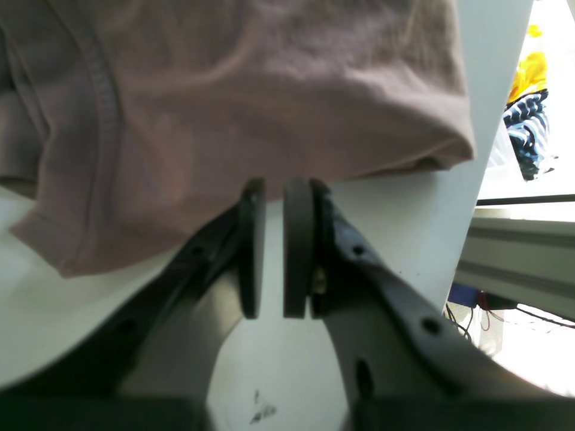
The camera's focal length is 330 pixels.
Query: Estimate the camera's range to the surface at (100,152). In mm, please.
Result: 144 millimeters
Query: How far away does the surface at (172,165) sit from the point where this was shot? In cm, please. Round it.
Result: 15 centimeters
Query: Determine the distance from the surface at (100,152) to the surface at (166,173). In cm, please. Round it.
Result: 3 centimeters
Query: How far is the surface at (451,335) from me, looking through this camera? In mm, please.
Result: 61 millimeters
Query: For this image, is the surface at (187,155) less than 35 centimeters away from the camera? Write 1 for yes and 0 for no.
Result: 1
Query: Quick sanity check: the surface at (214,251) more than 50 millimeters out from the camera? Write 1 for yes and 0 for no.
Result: 1
